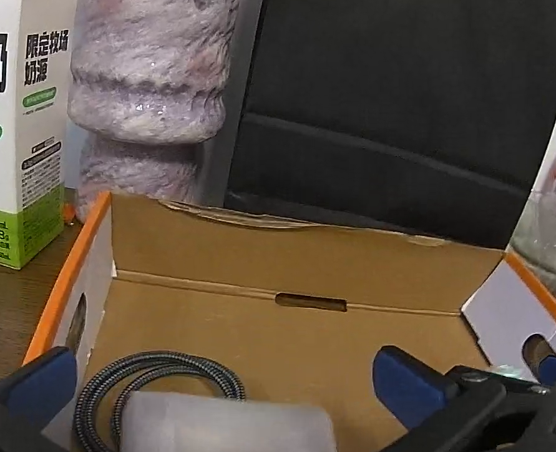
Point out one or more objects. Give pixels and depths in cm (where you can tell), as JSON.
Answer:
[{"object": "mottled purple vase", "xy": [153, 74], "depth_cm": 30.5}, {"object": "fresh milk carton", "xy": [3, 112], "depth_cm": 25.5}, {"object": "black paper bag", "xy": [405, 87], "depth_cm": 34.0}, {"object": "translucent plastic box", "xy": [231, 436]}, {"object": "coiled braided cable", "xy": [131, 380]}]

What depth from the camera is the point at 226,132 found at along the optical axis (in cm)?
42.3

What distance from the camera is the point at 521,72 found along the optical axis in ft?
1.065

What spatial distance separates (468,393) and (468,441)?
15 mm

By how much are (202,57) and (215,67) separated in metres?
0.017

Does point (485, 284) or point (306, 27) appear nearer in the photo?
point (306, 27)

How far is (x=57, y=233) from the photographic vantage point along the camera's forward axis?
1.166 feet

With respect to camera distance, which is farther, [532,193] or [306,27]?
[532,193]

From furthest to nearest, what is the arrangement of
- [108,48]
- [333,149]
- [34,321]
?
[333,149] → [108,48] → [34,321]

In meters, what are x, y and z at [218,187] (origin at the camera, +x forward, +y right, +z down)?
(0.446, -0.057, -0.037)

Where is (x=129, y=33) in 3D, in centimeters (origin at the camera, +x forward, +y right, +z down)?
(29.3, -10.0, -13.5)

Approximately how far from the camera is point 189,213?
12.39 inches

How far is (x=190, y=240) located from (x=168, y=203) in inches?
1.23

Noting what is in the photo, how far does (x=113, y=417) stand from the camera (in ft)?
0.716

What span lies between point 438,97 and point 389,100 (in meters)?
0.040

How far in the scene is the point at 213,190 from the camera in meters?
0.445

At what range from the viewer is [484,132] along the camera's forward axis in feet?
1.144

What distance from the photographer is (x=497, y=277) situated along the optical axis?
0.366 meters
